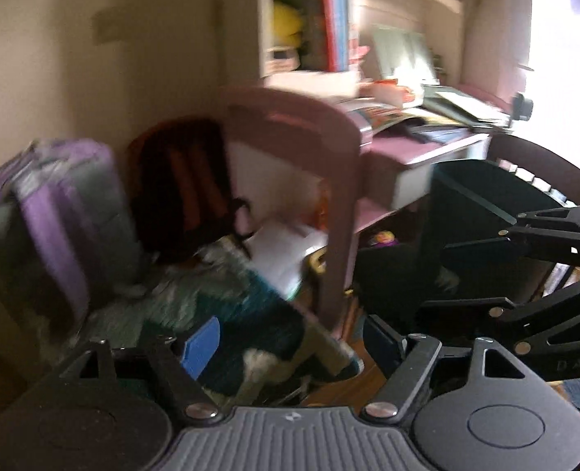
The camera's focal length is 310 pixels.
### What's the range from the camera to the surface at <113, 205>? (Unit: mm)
559

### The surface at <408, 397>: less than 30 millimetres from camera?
no

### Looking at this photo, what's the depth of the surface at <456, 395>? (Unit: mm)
56

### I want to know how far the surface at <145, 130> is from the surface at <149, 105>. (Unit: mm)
63

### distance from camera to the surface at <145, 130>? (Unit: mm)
677

